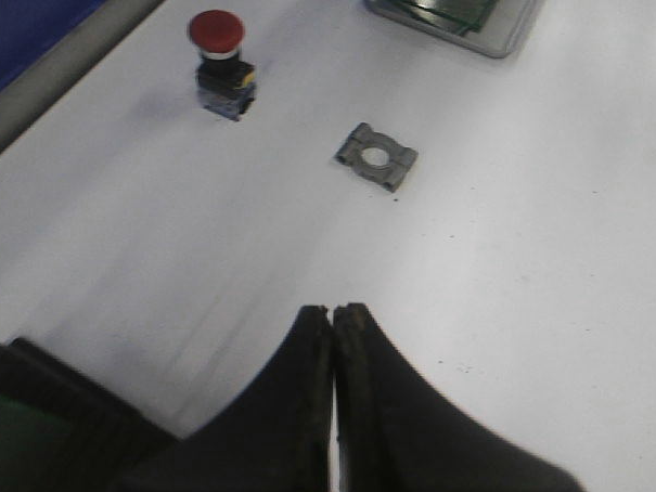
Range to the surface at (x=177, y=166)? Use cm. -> Its depth is about 39.8cm.
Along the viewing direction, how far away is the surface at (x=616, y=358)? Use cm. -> About 34.6cm.
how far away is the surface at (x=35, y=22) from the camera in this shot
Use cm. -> It's 38.2cm away.
